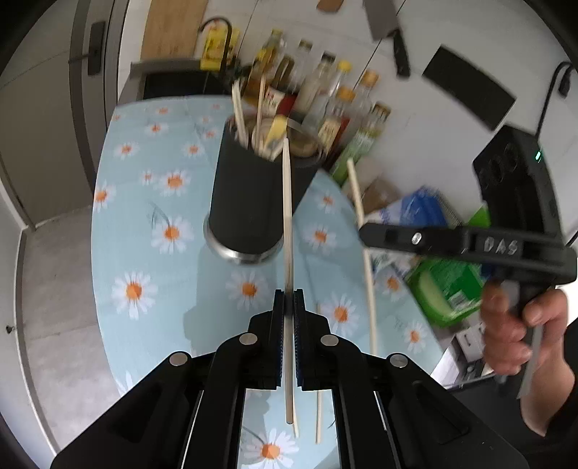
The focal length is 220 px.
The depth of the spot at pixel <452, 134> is twenty-eight centimetres.
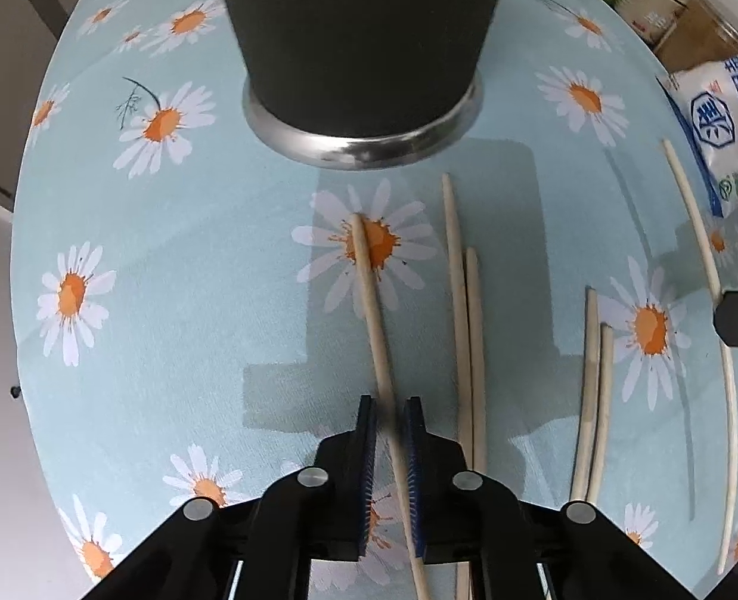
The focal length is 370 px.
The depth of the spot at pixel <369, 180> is fifteen centimetres.
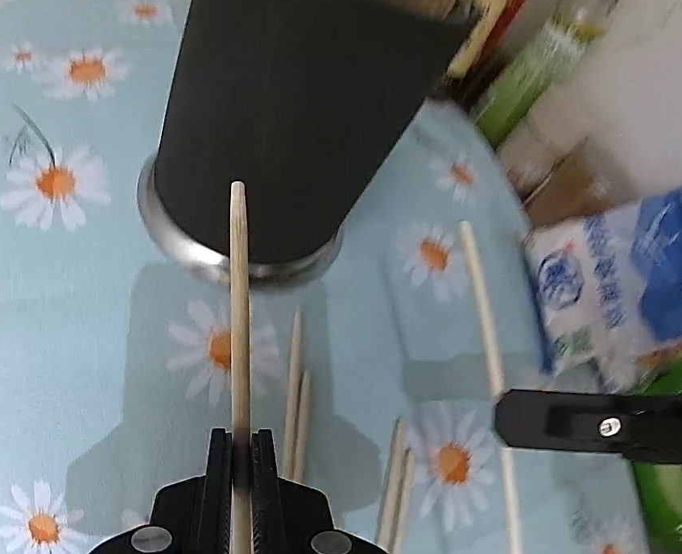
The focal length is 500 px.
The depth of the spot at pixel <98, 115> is twenty-seven centimetres.
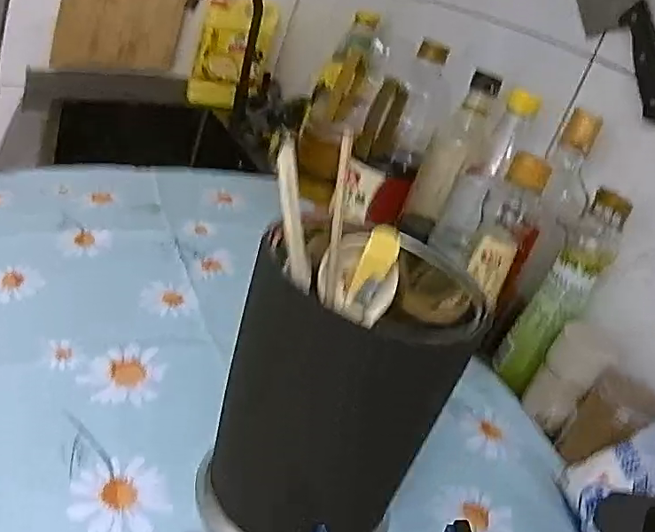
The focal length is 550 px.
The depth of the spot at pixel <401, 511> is thirty-two centimetres.
